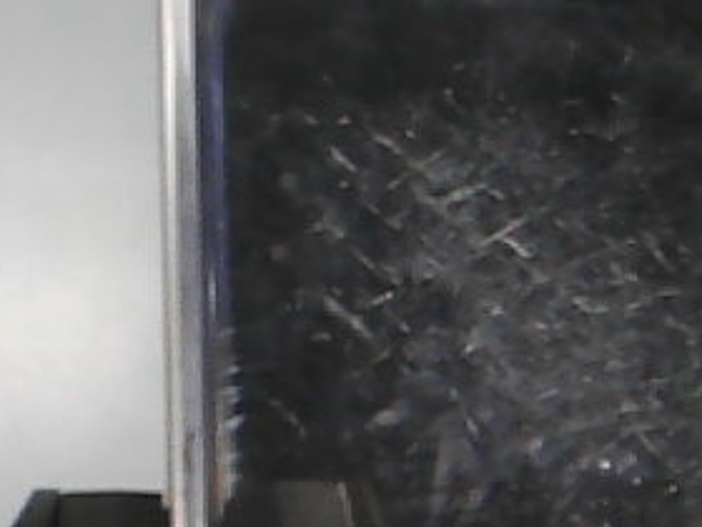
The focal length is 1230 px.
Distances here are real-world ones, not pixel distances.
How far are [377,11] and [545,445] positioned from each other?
0.218 ft

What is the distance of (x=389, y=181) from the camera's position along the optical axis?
176mm

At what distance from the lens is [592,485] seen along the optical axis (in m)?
0.177

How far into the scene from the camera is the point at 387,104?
0.591ft

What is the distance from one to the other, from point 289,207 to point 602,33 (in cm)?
5.9

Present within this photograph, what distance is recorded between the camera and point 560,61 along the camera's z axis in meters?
0.192

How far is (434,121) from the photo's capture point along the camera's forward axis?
18.1 cm

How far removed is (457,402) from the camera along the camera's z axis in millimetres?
174

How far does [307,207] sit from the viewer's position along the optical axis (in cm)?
17.2

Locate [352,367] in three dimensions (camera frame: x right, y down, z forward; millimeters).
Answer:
(0, 14, 169)

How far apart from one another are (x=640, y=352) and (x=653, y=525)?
24 mm

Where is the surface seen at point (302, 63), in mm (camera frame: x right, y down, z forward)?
(-7, -29, 180)

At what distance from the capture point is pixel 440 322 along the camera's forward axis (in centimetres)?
17.5

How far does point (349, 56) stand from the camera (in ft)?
0.596

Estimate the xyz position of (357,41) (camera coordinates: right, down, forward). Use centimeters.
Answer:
(0.1, -3.3, 18.3)

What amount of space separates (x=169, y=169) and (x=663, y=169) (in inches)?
3.04

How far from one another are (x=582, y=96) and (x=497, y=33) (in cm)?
1.6

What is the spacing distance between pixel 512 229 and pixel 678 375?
0.031 meters
